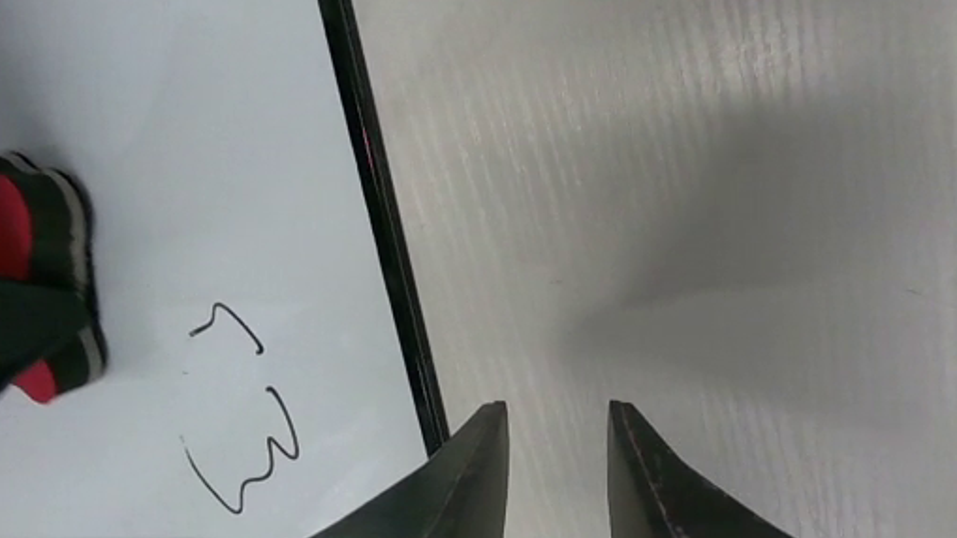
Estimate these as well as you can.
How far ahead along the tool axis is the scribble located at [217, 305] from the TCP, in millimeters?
The scribble located at [217, 305]: 56 mm.
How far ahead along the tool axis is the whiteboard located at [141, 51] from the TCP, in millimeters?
The whiteboard located at [141, 51]: 93 mm.
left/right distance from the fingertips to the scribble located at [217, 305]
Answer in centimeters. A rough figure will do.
My estimate is 10 cm to the left.
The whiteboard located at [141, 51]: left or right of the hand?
Left, no doubt.
